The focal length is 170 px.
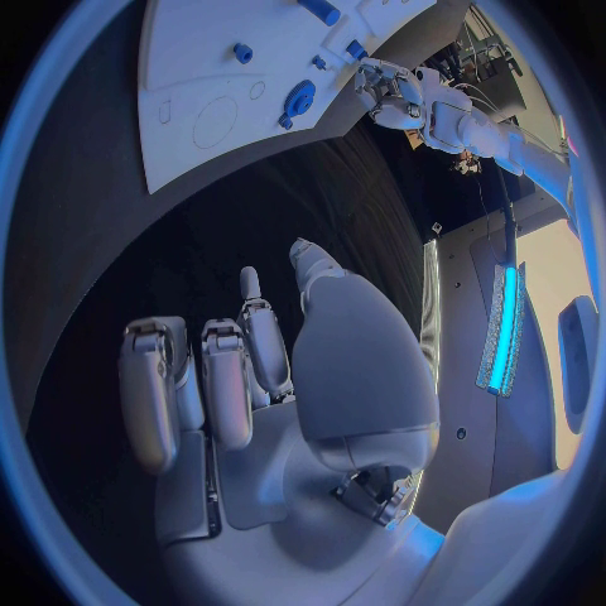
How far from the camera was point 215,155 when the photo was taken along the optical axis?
0.680 ft

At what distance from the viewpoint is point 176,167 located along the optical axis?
0.16m

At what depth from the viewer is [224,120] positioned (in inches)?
6.42

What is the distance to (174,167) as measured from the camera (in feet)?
0.51
